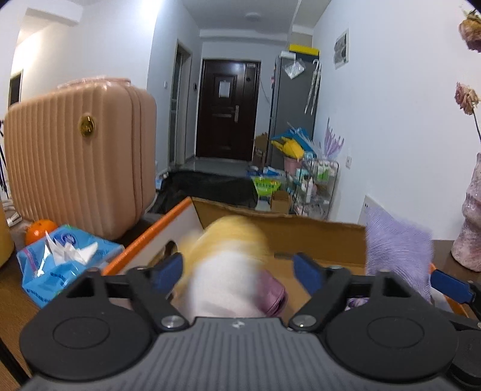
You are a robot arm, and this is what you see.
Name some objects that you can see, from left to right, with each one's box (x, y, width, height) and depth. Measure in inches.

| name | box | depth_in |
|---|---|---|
| pink suitcase | [5, 78, 151, 162] | 9.3 |
| cardboard box | [103, 198, 263, 124] | 11.9 |
| black bag | [149, 170, 109, 44] | 44.2 |
| brown door | [196, 60, 64, 101] | 162.6 |
| gray refrigerator | [266, 57, 51, 112] | 99.1 |
| cardboard box | [270, 190, 22, 24] | 77.6 |

